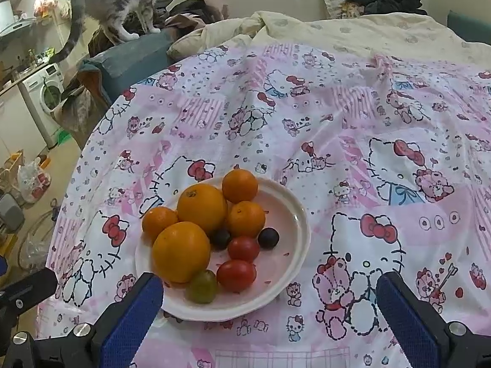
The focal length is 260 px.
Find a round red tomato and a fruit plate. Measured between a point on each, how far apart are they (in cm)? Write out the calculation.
Round red tomato: pixel (236, 275), depth: about 23.9 cm
Fruit plate: pixel (278, 265), depth: about 26.1 cm
Difference across the image: about 4.1 cm
Depth difference = 26.1 - 23.9 = 2.2 cm
Distance = sqrt(difference across the image^2 + depth difference^2) = sqrt(4.1^2 + 2.2^2) = 4.7 cm
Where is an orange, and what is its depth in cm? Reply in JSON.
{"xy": [180, 250], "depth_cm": 23.9}
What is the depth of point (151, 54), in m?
0.595
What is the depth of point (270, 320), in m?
0.219
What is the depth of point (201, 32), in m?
0.767
